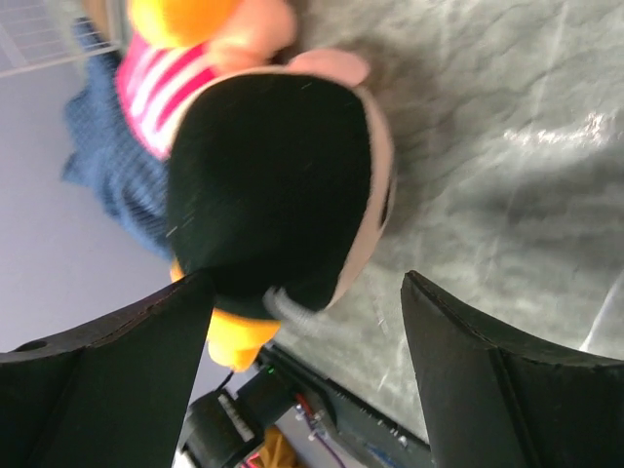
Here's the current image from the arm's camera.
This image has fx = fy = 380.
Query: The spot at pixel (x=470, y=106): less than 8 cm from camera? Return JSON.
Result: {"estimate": false}
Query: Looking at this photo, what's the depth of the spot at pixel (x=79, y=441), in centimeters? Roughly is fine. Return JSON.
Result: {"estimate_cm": 7}
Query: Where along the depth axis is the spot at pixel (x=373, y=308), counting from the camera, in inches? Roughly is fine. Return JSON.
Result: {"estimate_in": 10}
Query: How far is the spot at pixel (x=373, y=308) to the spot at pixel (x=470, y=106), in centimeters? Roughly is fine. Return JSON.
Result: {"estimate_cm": 15}
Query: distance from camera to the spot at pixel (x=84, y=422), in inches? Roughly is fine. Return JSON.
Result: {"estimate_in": 3}
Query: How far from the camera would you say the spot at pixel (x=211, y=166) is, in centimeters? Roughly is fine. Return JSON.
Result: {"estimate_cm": 13}
